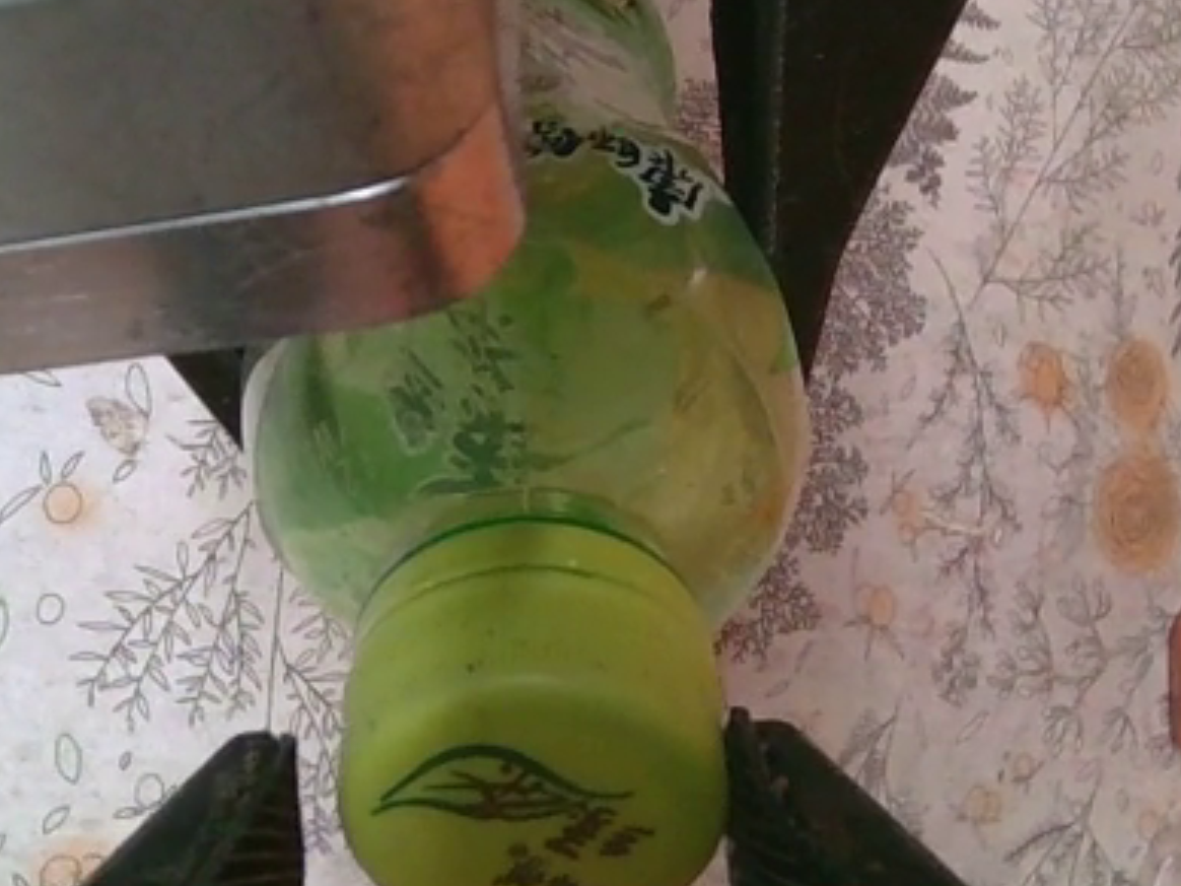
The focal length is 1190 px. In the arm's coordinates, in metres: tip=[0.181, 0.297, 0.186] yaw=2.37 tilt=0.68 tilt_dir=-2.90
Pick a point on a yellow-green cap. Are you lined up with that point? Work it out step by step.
Yellow-green cap: pixel (525, 774)
Where the gripper would land, going straight down: (507, 779)
Error right in the image ≈ -0.003 m
Error up in the image ≈ 0.004 m
Image right, in the arm's axes = (cos(yaw), sin(yaw)) = (cos(2.37), sin(2.37)) = (-0.717, 0.697)
Image up, in the arm's axes = (-sin(yaw), cos(yaw)) = (-0.697, -0.717)
Move = error right × image right + error up × image up = -0.003 × (-0.717, 0.697) + 0.004 × (-0.697, -0.717) = (-0.001, -0.005) m
Goal = tip + move = (0.181, 0.297) + (-0.001, -0.005) = (0.180, 0.292) m
Distance to move = √((-0.001)² + (-0.005)²) = 0.005 m
Lined up (within 0.02 m)? 0.005 < 0.02, so yes
